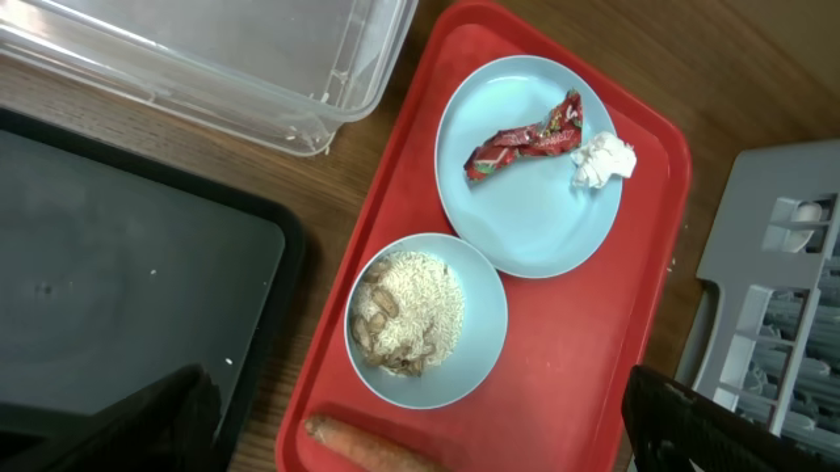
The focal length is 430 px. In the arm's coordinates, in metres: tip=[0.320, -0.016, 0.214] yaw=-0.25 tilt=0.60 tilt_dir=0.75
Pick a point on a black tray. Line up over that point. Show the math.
Black tray: pixel (33, 420)
Where the gripper would land: (309, 295)
Error right in the image ≈ -0.157 m
Error up in the image ≈ -0.069 m
Image right, in the arm's axes = (cos(yaw), sin(yaw)) = (cos(-0.25), sin(-0.25)) = (0.969, -0.247)
Image up, in the arm's axes = (-sin(yaw), cos(yaw)) = (0.247, 0.969)
Move = error right * image right + error up * image up = -0.157 * (0.969, -0.247) + (-0.069) * (0.247, 0.969) = (-0.169, -0.028) m
New position = tip + move = (0.320, -0.016) + (-0.169, -0.028) = (0.151, -0.044) m
Length of the move = sqrt((-0.169)^2 + (-0.028)^2) = 0.171 m
Lined up before moving (within 0.02 m)? 0.171 >= 0.02, so no
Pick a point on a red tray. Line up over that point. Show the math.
Red tray: pixel (534, 424)
Where the gripper would land: (309, 295)
Error right in the image ≈ 0.194 m
Error up in the image ≈ -0.119 m
Image right, in the arm's axes = (cos(yaw), sin(yaw)) = (cos(-0.25), sin(-0.25)) = (0.969, -0.247)
Image up, in the arm's axes = (-sin(yaw), cos(yaw)) = (0.247, 0.969)
Move = error right * image right + error up * image up = 0.194 * (0.969, -0.247) + (-0.119) * (0.247, 0.969) = (0.159, -0.163) m
New position = tip + move = (0.320, -0.016) + (0.159, -0.163) = (0.479, -0.179) m
Length of the move = sqrt(0.159^2 + (-0.163)^2) = 0.228 m
Lined up before moving (within 0.02 m)? 0.228 >= 0.02, so no
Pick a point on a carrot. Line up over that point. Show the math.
Carrot: pixel (365, 450)
Where the gripper would land: (309, 295)
Error right in the image ≈ 0.037 m
Error up in the image ≈ -0.107 m
Image right, in the arm's axes = (cos(yaw), sin(yaw)) = (cos(-0.25), sin(-0.25)) = (0.969, -0.247)
Image up, in the arm's axes = (-sin(yaw), cos(yaw)) = (0.247, 0.969)
Move = error right * image right + error up * image up = 0.037 * (0.969, -0.247) + (-0.107) * (0.247, 0.969) = (0.009, -0.113) m
New position = tip + move = (0.320, -0.016) + (0.009, -0.113) = (0.329, -0.129) m
Length of the move = sqrt(0.009^2 + (-0.113)^2) = 0.113 m
Lined up before moving (within 0.02 m)? 0.113 >= 0.02, so no
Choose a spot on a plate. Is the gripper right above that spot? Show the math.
Plate: pixel (534, 222)
Where the gripper would land: (309, 295)
Error right in the image ≈ 0.188 m
Error up in the image ≈ 0.058 m
Image right, in the arm's axes = (cos(yaw), sin(yaw)) = (cos(-0.25), sin(-0.25)) = (0.969, -0.247)
Image up, in the arm's axes = (-sin(yaw), cos(yaw)) = (0.247, 0.969)
Move = error right * image right + error up * image up = 0.188 * (0.969, -0.247) + 0.058 * (0.247, 0.969) = (0.196, 0.010) m
New position = tip + move = (0.320, -0.016) + (0.196, 0.010) = (0.516, -0.006) m
Length of the move = sqrt(0.196^2 + 0.010^2) = 0.196 m
Lined up (within 0.02 m)? 0.196 >= 0.02, so no
